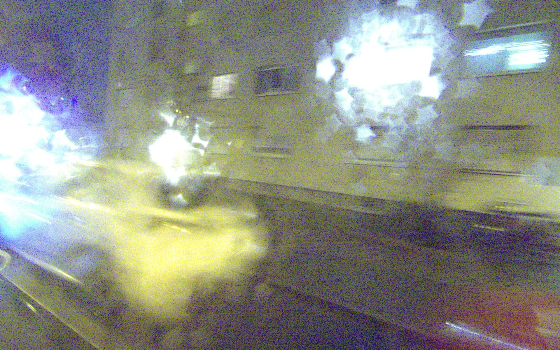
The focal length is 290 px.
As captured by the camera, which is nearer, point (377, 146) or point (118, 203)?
point (118, 203)

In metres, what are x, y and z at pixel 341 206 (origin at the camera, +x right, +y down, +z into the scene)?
(2.36, 0.90, 11.22)

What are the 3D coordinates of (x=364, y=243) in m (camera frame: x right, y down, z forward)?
(1.91, 1.33, 6.61)

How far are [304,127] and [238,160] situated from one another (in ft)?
12.9

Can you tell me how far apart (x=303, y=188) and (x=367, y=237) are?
17.9 feet

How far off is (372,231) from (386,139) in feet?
13.9

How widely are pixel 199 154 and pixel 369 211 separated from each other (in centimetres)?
979

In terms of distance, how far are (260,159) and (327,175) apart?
3.47 meters

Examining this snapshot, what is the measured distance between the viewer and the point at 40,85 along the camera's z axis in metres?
6.16

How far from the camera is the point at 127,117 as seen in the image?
20.6 meters

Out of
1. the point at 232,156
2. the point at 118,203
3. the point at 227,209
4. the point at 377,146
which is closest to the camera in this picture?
the point at 118,203

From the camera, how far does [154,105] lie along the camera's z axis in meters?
18.7

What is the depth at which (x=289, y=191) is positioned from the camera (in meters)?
12.6

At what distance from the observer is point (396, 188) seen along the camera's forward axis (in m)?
9.97

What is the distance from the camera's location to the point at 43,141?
27573mm

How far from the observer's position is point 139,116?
1974 cm

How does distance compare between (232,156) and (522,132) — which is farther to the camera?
(232,156)

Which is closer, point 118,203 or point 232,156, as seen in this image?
point 118,203

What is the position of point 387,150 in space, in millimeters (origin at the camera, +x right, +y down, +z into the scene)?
(3823, -1112, 10392)

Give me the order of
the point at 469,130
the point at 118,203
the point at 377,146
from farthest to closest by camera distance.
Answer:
the point at 377,146 > the point at 469,130 > the point at 118,203

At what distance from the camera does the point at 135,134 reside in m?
19.9

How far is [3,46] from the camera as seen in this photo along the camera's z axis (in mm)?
5711

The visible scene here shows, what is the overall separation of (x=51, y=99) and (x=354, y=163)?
29.7 feet
